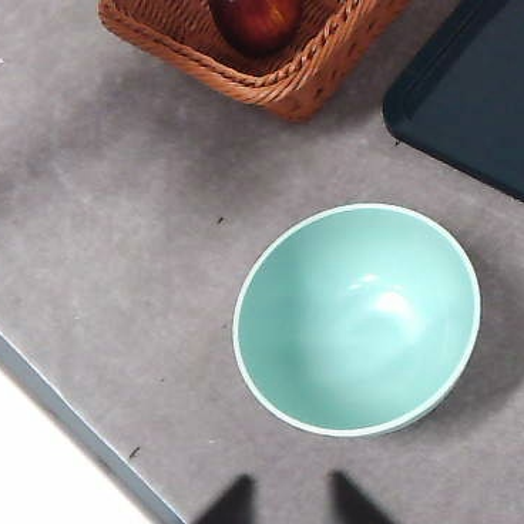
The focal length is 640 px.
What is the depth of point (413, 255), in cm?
32.8
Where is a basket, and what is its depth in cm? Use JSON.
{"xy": [292, 64], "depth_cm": 36.5}
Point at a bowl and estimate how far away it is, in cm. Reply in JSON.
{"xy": [359, 315], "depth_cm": 36.1}
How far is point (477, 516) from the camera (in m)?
0.307
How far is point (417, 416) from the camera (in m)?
0.294
